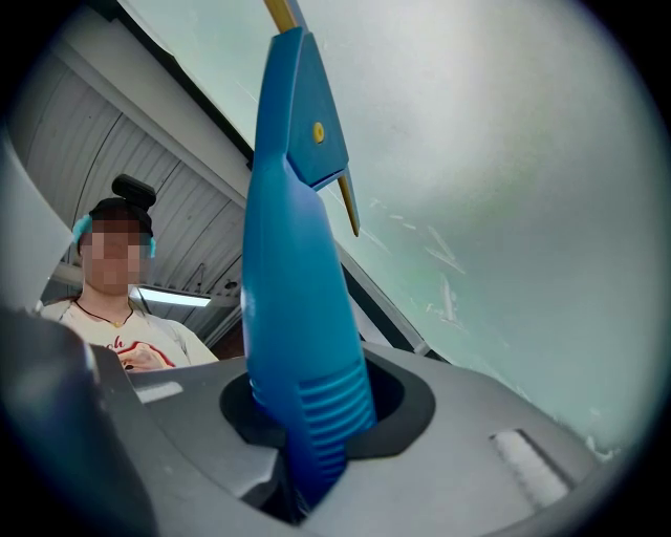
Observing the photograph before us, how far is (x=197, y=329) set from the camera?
283.0 centimetres

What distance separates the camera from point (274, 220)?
5.6cm

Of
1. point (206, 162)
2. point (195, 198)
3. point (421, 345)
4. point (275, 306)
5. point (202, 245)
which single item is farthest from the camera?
point (202, 245)

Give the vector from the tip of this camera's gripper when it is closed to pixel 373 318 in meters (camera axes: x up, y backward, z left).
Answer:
(-0.195, -0.557, -0.192)

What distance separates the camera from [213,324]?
3091 millimetres

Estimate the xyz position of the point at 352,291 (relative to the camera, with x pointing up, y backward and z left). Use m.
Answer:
(-0.134, -0.717, -0.097)

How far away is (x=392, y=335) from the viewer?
613mm

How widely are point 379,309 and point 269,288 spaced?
66.0cm

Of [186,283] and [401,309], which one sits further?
[186,283]

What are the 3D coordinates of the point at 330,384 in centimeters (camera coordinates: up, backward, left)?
(-4.8, -5.4, 0.0)

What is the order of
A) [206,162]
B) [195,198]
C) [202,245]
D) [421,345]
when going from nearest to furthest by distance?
1. [421,345]
2. [206,162]
3. [195,198]
4. [202,245]

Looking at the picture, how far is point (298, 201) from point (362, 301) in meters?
0.678

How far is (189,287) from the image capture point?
2035 millimetres

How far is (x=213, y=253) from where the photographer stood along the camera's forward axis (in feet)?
6.478

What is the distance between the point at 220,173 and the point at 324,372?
167.3 cm

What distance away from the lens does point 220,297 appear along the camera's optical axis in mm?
2650

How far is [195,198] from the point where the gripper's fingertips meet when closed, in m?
2.022

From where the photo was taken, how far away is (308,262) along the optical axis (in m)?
0.058

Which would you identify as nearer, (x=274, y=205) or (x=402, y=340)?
(x=274, y=205)

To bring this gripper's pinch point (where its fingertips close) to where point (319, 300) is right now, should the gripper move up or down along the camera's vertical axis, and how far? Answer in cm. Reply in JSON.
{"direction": "up", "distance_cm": 3.9}

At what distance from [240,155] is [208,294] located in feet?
7.945

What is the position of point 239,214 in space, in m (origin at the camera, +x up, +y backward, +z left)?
(0.606, -1.860, 1.183)

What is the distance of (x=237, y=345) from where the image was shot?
293.8cm

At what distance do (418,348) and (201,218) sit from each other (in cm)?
226.9

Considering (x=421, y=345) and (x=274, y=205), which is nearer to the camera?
(x=274, y=205)

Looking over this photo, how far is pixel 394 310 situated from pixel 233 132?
65.29 inches

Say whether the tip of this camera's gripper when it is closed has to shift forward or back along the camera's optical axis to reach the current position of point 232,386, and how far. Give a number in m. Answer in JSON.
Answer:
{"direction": "back", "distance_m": 0.056}
